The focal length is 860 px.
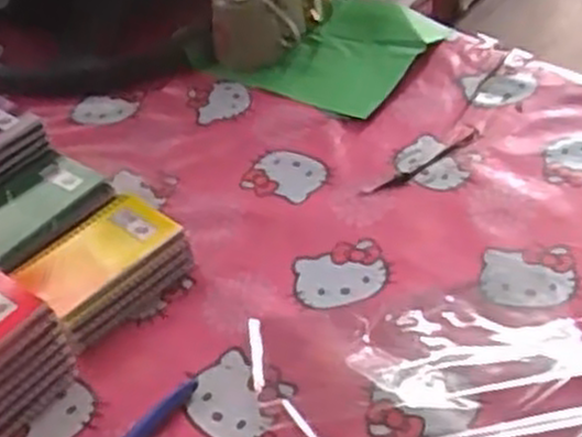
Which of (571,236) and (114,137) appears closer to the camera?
(571,236)

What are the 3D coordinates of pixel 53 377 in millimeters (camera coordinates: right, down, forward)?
(-184, 121, 701)

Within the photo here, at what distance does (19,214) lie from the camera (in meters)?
0.922

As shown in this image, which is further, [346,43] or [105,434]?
[346,43]

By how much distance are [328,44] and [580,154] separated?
1.109ft

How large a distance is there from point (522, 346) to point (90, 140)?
0.505 m

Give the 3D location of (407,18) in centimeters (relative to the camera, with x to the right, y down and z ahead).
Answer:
(13.7, -23.5, 99.2)

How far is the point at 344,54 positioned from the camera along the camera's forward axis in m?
1.006

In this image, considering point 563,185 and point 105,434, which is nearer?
point 105,434

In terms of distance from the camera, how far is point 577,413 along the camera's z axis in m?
0.635

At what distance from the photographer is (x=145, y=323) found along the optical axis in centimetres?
75.0

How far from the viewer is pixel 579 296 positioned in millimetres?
713

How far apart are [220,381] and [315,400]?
81 millimetres

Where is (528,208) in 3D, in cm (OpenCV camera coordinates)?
(21.8, -1.0, 79.2)

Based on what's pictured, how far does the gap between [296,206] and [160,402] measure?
23.0cm

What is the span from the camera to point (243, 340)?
28.41 inches

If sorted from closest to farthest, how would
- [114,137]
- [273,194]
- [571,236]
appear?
1. [571,236]
2. [273,194]
3. [114,137]

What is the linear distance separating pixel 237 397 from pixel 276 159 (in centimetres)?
27.6

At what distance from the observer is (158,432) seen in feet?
2.206

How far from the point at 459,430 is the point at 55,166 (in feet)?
1.511

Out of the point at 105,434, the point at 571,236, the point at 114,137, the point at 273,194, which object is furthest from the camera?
the point at 114,137

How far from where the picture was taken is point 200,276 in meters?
0.779

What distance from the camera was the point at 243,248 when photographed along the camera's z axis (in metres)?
0.801
